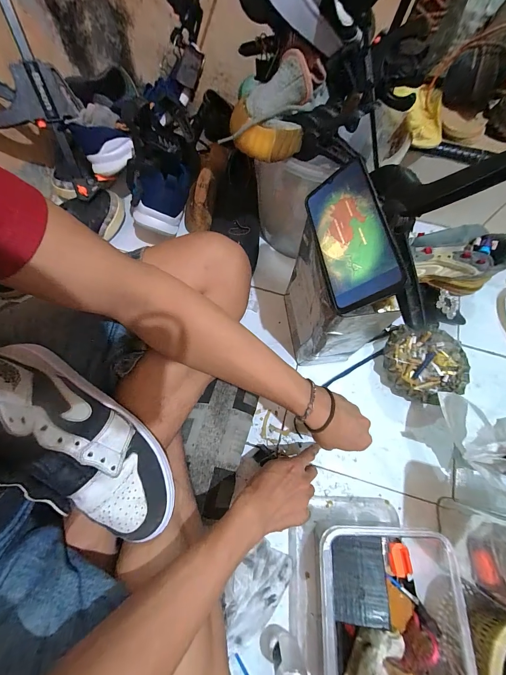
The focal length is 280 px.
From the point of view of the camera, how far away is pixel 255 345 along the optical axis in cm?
31.8

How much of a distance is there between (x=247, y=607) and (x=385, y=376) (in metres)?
0.422

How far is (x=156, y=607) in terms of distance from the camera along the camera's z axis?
25.1 cm

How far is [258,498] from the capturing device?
1.171 ft

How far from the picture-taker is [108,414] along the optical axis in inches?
12.64

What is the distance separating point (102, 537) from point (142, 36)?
95.9cm

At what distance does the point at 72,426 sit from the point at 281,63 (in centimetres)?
47.0

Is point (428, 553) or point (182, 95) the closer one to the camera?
point (428, 553)

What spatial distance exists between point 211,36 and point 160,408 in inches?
28.76

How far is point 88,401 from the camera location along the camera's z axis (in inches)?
12.52

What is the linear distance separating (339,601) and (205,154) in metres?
0.839

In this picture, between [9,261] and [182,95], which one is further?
[182,95]

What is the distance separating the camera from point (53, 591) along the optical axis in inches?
11.32

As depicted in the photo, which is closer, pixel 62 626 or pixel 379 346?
pixel 62 626

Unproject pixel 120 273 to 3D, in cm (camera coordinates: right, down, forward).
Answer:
(-12.0, -5.8, 25.2)

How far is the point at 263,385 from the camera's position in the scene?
0.313 metres

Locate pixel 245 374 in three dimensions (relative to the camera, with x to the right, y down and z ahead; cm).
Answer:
(-0.8, 4.1, 31.0)

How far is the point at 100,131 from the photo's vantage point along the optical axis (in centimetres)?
50.1

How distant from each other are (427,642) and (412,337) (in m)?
0.435

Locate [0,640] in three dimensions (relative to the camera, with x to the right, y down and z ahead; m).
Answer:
(-0.233, 0.279, 0.257)

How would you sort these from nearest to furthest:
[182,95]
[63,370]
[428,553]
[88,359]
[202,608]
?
[202,608]
[63,370]
[88,359]
[428,553]
[182,95]

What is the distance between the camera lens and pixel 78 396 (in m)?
0.312

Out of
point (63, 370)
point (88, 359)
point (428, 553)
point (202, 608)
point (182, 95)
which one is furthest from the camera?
point (182, 95)
